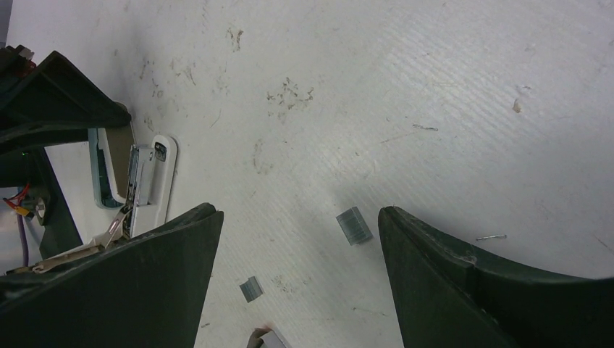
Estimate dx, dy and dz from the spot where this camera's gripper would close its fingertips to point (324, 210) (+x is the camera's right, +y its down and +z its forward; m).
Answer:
(0.015, 0.005, 0.046)

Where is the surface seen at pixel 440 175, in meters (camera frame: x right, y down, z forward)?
(0.067, 0.001, 0.155)

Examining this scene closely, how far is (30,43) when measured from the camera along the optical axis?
0.50 meters

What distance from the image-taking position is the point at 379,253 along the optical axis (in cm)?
17.6

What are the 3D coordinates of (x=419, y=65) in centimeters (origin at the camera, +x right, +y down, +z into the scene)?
(5.8, -5.5, 15.9)

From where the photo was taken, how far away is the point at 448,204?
6.05 inches

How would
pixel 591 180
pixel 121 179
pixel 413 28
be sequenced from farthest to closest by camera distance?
1. pixel 121 179
2. pixel 413 28
3. pixel 591 180

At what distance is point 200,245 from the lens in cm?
12.3

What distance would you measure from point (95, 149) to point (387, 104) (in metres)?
0.28

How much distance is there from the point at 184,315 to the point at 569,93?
0.559 ft

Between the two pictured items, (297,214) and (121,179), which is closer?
(297,214)

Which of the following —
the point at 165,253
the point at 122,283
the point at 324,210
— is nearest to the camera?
the point at 122,283

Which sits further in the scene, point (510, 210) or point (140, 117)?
point (140, 117)

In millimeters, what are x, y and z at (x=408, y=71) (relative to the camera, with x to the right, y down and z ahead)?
(54, -53, 162)

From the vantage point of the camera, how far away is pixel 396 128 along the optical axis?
0.547 ft

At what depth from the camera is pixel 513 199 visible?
138 mm

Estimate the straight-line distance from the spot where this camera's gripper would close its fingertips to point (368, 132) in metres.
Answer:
0.06

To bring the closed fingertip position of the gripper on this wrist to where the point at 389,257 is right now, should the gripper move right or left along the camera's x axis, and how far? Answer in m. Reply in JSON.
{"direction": "right", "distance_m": 0.039}

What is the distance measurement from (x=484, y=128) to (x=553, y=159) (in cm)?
2.9

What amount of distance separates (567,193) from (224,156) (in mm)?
208

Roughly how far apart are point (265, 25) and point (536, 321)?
21.7 cm

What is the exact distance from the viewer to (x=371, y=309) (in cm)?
18.0

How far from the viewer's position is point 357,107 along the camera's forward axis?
180mm

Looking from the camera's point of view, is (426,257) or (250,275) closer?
(426,257)

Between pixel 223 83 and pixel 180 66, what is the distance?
60mm

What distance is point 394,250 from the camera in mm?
127

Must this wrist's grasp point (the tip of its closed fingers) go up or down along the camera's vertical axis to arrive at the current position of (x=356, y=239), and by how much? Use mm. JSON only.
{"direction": "down", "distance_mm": 19}
